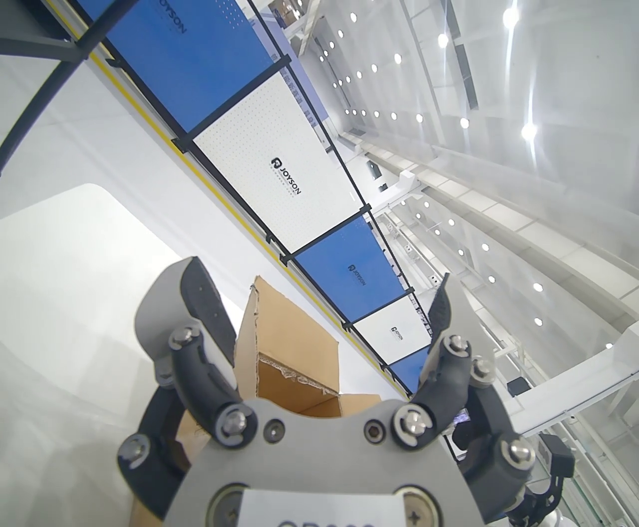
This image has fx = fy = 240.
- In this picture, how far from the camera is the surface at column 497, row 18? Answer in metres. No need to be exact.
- 3.42 metres
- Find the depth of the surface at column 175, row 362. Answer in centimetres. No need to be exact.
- 7 centimetres
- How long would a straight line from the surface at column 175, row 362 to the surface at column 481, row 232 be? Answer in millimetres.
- 7427 millimetres
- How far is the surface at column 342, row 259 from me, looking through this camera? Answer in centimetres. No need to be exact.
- 292 centimetres
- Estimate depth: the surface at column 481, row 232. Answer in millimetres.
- 6179 millimetres
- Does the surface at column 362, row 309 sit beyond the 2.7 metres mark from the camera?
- yes
